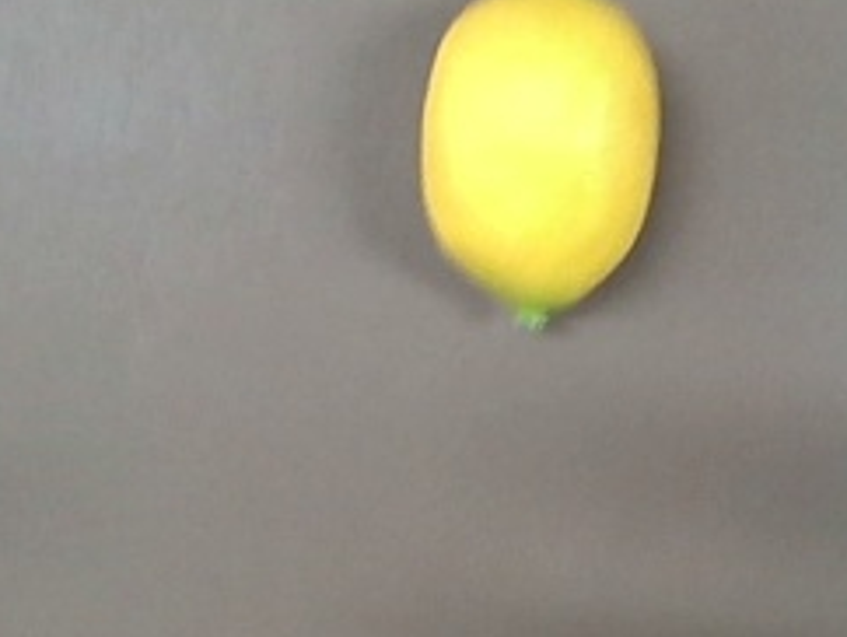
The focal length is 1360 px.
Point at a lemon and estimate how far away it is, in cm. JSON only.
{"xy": [540, 131], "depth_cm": 33.1}
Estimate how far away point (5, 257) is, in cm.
39.3
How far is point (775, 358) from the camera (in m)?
0.397
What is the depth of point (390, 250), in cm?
39.5
